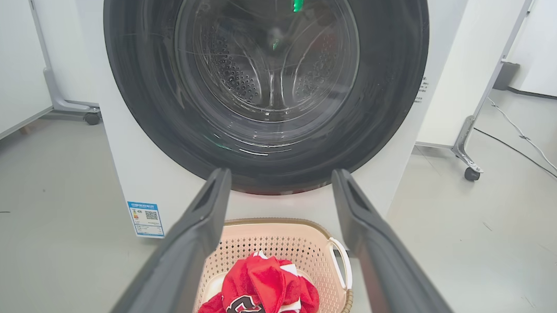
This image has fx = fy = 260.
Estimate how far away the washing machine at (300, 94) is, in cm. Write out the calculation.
True size ~ 54.8 cm
Edges: (98, 94), (431, 94)
Size in pixels = 431 - 98 = 333 px
Depth = focal length * true size / size in pixels = 260 * 54.8 / 333 = 42.8 cm
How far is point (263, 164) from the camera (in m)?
0.458
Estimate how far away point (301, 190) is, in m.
0.474
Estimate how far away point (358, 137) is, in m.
0.426
